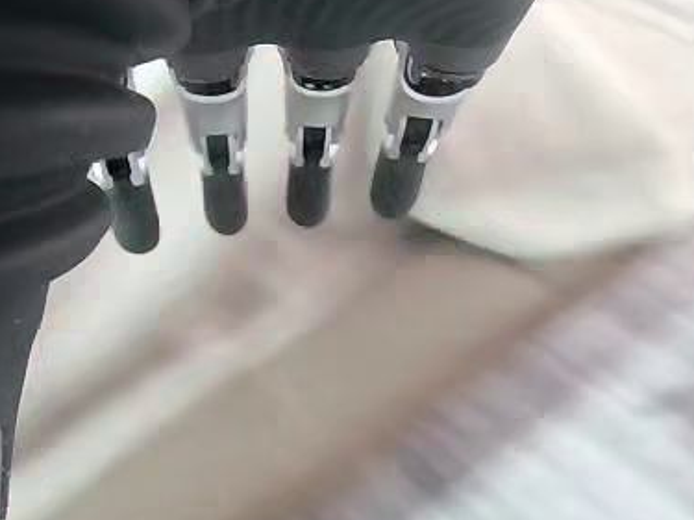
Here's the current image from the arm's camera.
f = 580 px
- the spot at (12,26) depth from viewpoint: 0.05 meters
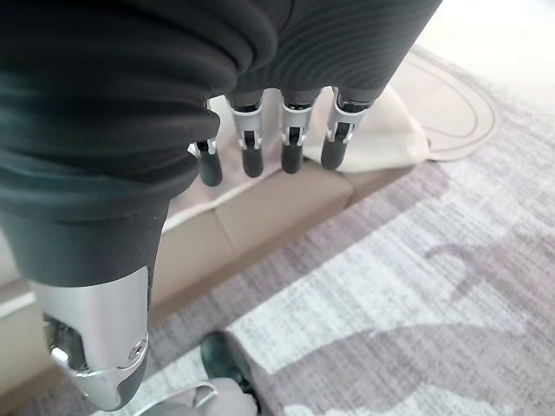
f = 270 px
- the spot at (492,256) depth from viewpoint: 0.66 meters
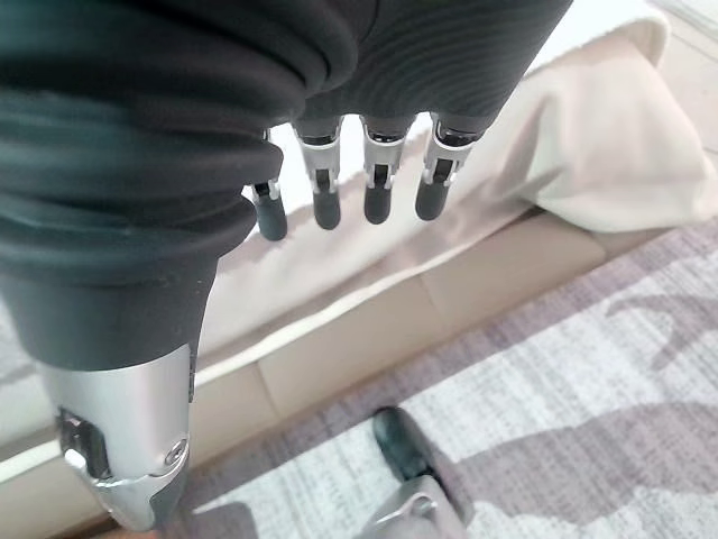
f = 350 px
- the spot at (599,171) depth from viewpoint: 0.37 meters
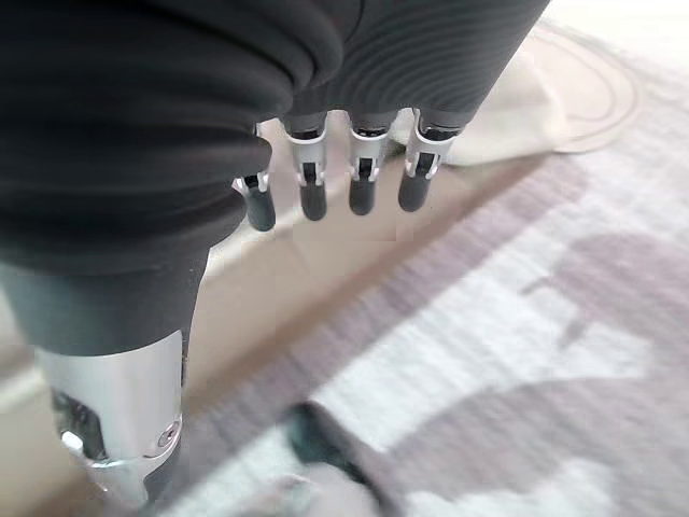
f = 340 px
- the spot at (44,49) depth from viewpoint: 0.04 meters
